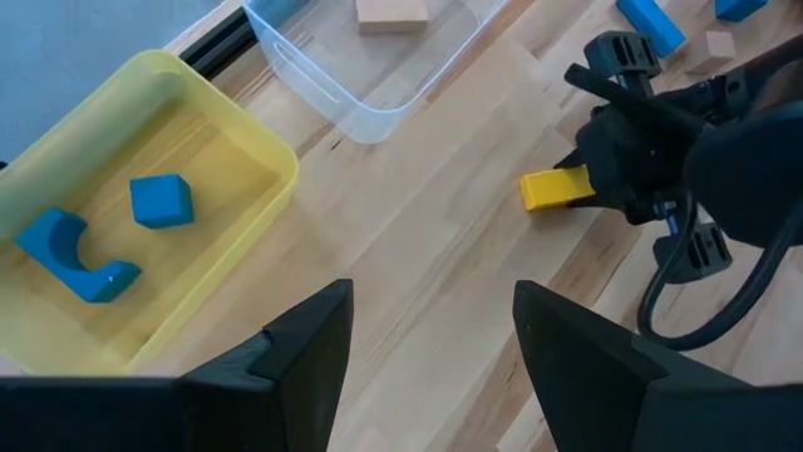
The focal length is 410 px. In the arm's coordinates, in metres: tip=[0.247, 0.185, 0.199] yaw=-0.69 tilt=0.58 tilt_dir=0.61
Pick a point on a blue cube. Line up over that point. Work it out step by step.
Blue cube: pixel (161, 200)
Where the gripper would land: (370, 311)
Error right in the image: about -0.144 m
Error up in the image: about 0.071 m
Image right, in the arm's axes = (cos(yaw), sin(yaw)) = (cos(-0.69), sin(-0.69)) = (0.771, -0.637)
Image up, in the arm's axes = (-sin(yaw), cos(yaw)) = (0.637, 0.771)
Move = error right * image right + error up * image up = -0.144 * (0.771, -0.637) + 0.071 * (0.637, 0.771) = (-0.066, 0.146) m
Goal = tip + move = (0.247, 0.185) + (-0.066, 0.146) = (0.181, 0.331) m
Distance to move = sqrt((-0.066)^2 + 0.146^2) = 0.160 m
Lined up already (within 0.02 m)? 0.160 >= 0.02, so no
